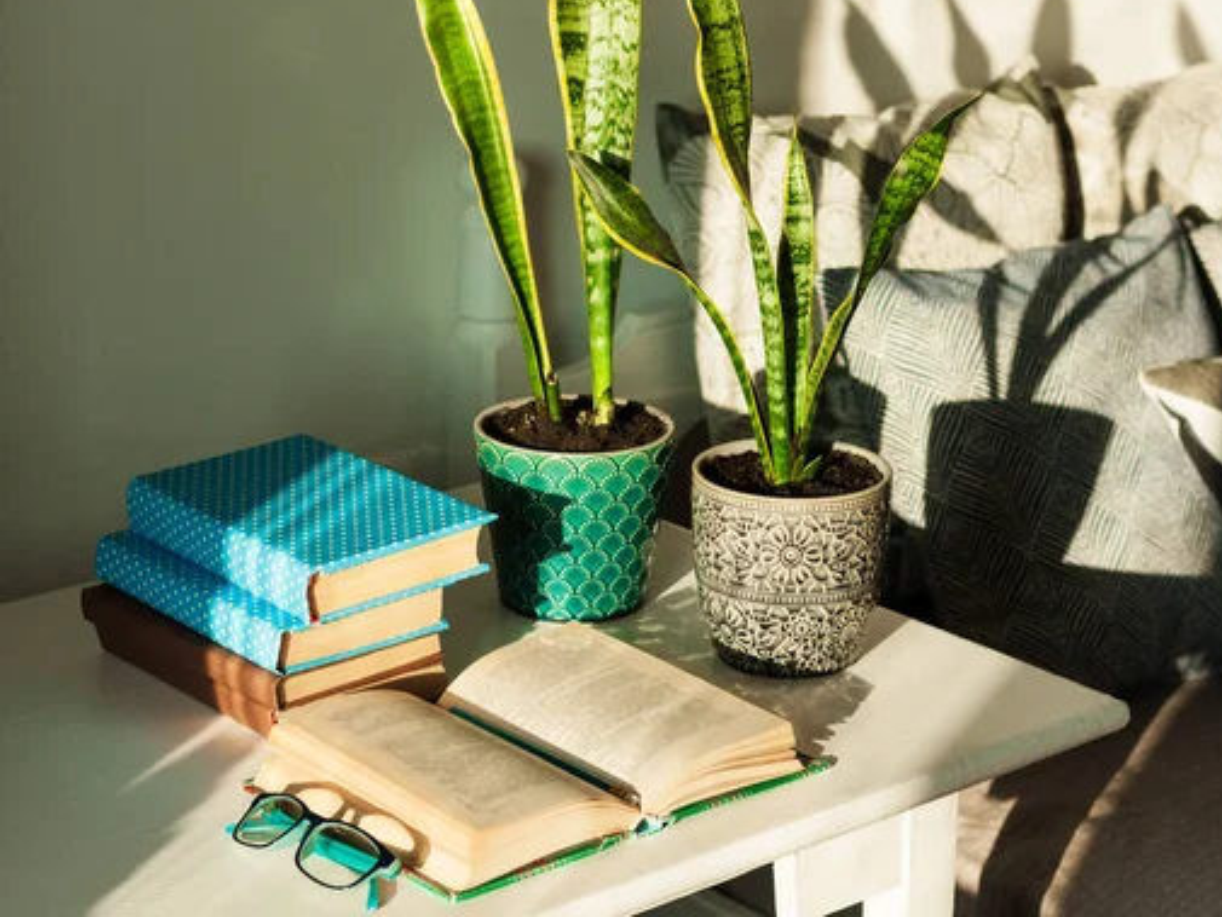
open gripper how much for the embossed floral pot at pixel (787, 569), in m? Around 0.112 m, I'd say.
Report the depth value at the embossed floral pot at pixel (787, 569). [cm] Depth: 163.1 cm.
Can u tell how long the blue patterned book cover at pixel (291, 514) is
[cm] It's about 21.0 cm long.
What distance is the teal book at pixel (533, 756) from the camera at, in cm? The depth is 150.7 cm.
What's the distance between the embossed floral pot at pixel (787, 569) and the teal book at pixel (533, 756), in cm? Close to 21.0 cm.
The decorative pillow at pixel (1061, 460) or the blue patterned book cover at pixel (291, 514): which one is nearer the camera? Should be the blue patterned book cover.
